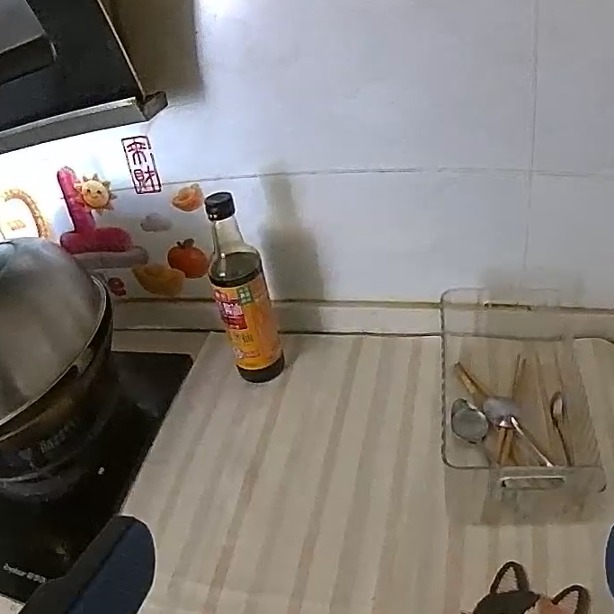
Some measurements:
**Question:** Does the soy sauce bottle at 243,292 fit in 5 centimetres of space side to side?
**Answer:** no

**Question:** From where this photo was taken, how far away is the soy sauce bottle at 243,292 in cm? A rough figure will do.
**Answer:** 60 centimetres

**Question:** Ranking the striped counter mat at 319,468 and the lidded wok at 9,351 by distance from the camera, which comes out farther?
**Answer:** the striped counter mat

